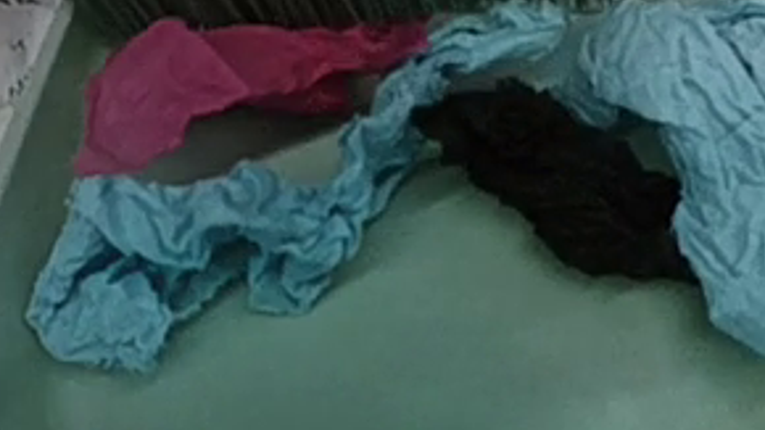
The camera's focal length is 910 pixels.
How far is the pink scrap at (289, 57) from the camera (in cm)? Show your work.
Actual size: about 5.3 cm
Edge pixels: (89, 113), (409, 24)
Apparent size = sqrt((409 - 89)^2 + (113 - 24)^2) = 332 px
Depth = focal length * actual size / apparent size = 910 * 5.3 / 332 = 14.5 cm
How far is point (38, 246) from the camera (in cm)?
14.1
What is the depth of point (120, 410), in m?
0.144
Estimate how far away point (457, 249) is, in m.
0.156
